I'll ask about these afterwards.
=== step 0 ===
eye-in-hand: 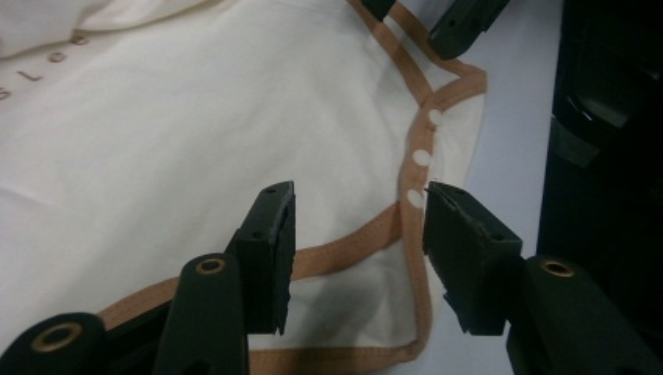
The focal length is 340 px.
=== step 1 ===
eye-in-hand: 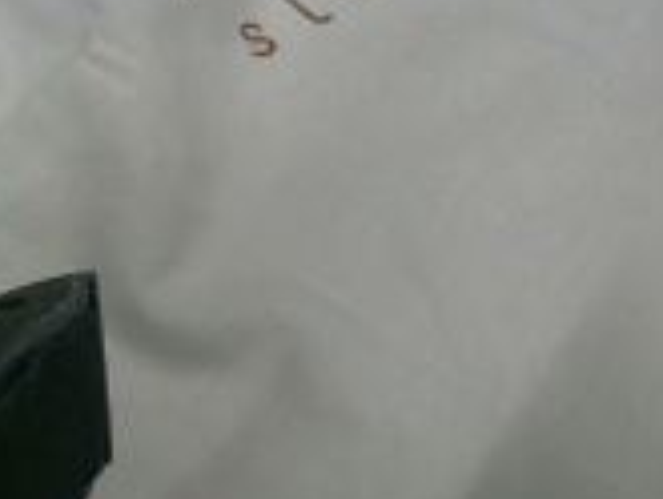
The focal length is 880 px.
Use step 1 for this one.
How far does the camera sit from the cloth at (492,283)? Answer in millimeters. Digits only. 149
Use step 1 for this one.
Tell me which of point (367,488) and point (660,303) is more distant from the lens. point (660,303)
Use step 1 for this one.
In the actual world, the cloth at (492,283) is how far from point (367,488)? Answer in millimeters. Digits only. 42
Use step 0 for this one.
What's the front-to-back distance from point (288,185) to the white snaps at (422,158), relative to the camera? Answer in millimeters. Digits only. 64
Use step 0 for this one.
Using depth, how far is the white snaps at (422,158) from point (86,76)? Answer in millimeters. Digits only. 169
